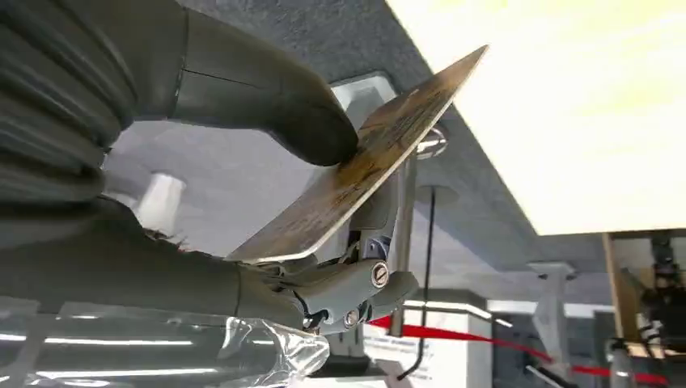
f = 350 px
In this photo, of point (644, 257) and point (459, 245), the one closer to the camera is point (644, 257).
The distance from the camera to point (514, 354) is 17.5ft.
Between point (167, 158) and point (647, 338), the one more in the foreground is point (647, 338).
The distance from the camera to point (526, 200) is 1.4ft.
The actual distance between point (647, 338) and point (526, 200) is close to 5.4ft.
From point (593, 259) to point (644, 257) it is 2.3ft.
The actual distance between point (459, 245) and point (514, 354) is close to 11.1ft.
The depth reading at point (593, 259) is 9.9ft.
